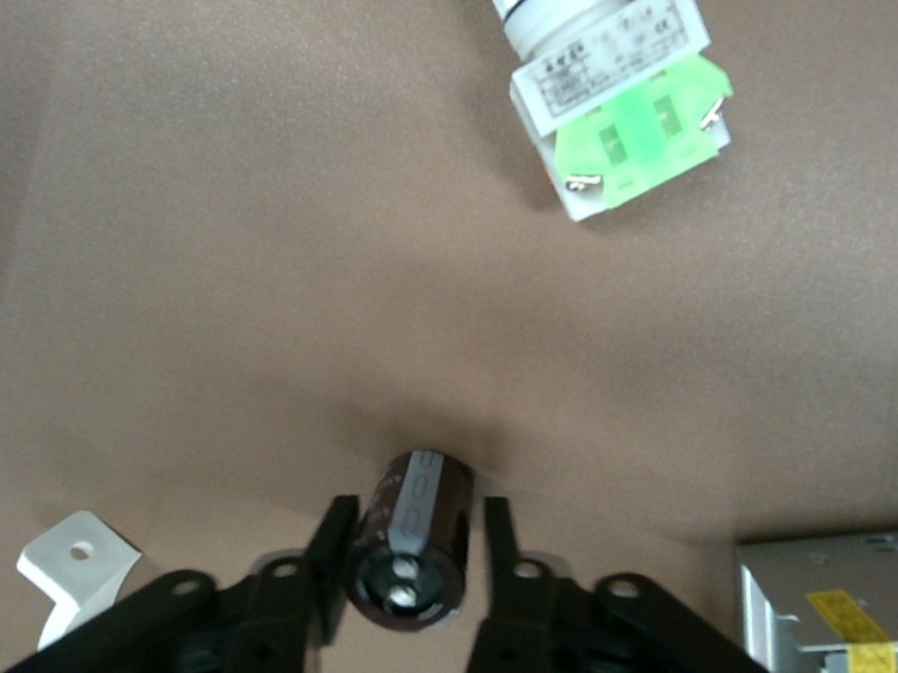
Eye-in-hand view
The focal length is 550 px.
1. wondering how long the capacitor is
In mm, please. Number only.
48
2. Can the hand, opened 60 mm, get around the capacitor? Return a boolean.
True
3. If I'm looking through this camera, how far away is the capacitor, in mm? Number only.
125
